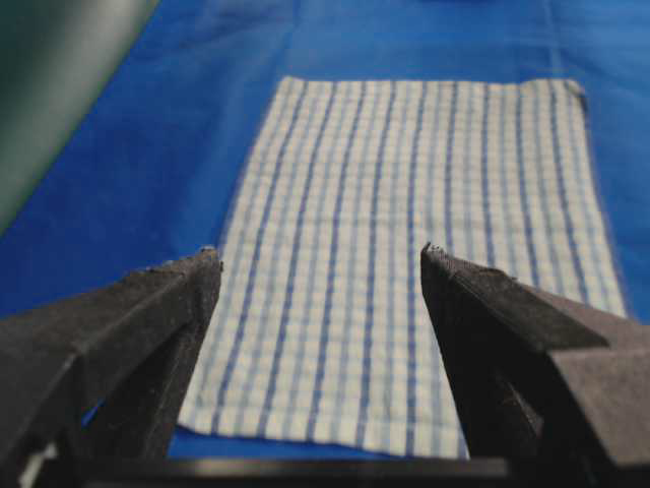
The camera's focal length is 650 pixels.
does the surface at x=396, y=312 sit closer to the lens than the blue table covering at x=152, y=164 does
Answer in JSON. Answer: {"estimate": true}
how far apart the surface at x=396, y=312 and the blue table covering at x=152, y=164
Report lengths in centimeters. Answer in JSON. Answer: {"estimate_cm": 24.6}
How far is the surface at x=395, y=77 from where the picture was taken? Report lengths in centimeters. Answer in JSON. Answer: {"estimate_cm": 59.0}
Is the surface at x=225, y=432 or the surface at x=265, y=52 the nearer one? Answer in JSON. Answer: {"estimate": "surface at x=225, y=432"}
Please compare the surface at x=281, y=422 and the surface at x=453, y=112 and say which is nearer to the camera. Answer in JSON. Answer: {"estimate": "surface at x=281, y=422"}
